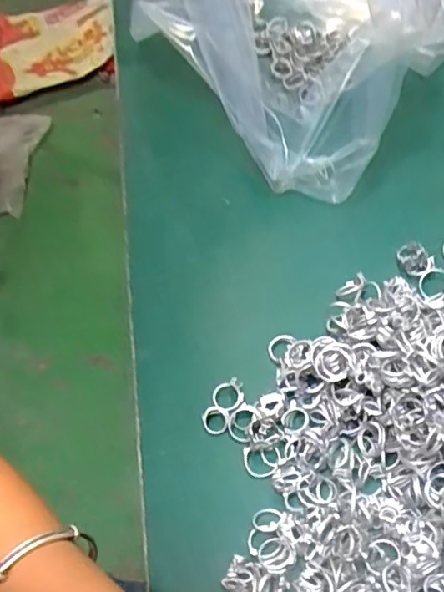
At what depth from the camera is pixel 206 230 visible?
0.513m

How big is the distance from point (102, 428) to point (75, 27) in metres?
1.151

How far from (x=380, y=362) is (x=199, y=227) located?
23.3 centimetres

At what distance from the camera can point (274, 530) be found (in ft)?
1.016

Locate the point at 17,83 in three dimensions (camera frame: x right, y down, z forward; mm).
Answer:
(-533, -526, 1790)

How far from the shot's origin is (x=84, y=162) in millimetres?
1642

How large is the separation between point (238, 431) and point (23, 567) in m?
0.157

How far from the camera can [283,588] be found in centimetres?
28.8

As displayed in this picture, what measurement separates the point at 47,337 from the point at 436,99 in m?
1.069

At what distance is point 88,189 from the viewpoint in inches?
65.52

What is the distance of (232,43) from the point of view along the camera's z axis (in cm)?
47.4

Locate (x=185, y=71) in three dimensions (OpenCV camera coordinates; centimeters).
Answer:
(-2.7, -19.0, 58.8)

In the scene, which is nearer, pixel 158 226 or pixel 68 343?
pixel 158 226

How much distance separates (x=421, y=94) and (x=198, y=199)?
0.223 metres

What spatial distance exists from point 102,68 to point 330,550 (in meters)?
1.691

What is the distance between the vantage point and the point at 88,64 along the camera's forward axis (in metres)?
1.790

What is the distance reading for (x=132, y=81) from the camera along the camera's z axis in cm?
62.0

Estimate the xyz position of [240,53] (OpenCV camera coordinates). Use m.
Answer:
(0.018, -0.165, 0.472)

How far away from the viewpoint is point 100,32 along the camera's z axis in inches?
68.93
